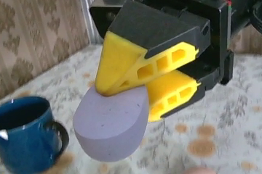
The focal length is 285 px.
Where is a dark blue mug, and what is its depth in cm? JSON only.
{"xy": [26, 143], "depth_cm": 36.5}
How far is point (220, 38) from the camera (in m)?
0.19
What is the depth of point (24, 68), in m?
0.68
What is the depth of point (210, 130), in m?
0.44
